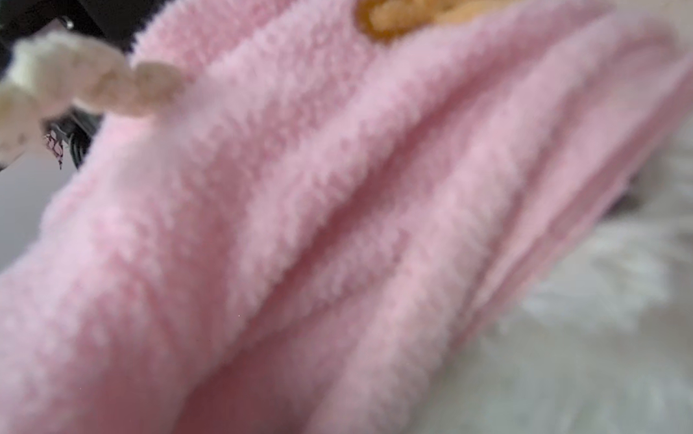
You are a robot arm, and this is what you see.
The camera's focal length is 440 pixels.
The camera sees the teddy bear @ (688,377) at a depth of 5 cm.
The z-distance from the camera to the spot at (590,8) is 6 cm.
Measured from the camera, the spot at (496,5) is 6 cm away.
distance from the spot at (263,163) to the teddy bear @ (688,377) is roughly 6 cm
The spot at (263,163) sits 6 cm from the camera.
